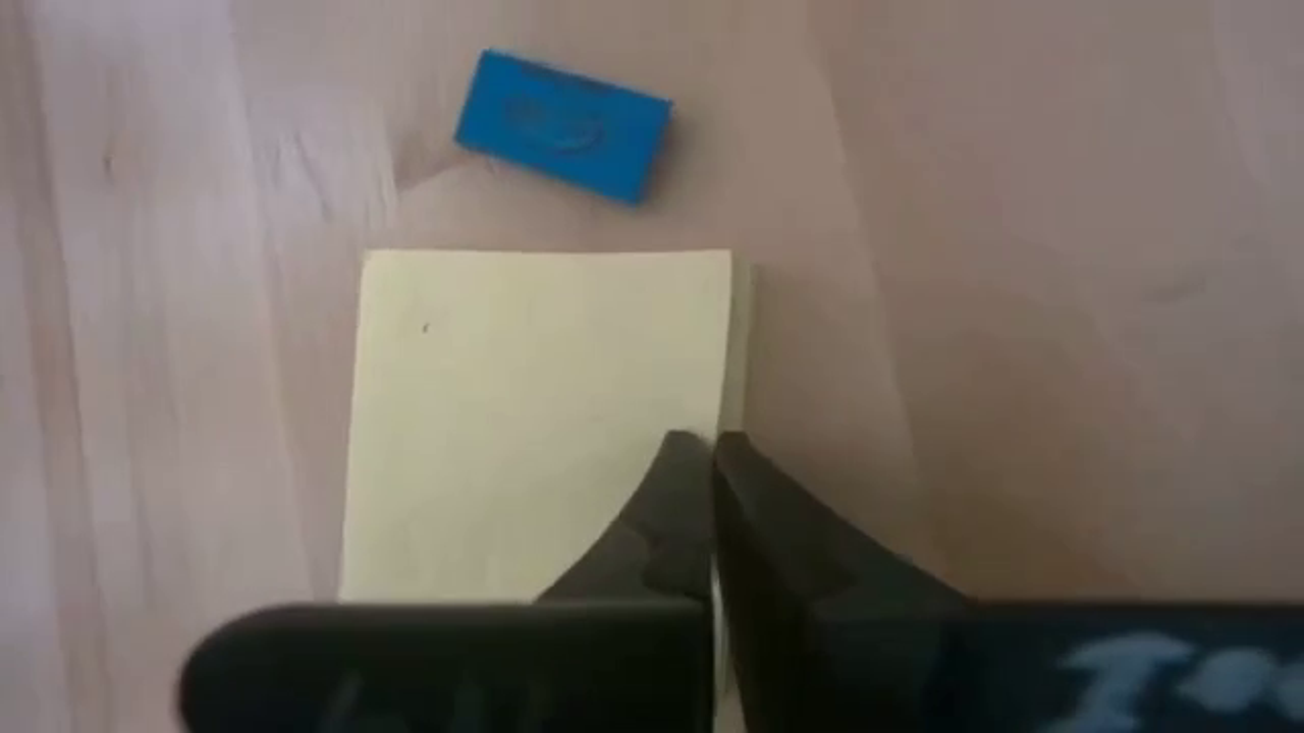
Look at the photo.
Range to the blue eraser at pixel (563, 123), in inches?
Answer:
About 4.3 in.
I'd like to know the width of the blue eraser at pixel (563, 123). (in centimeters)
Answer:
About 1.6 cm.
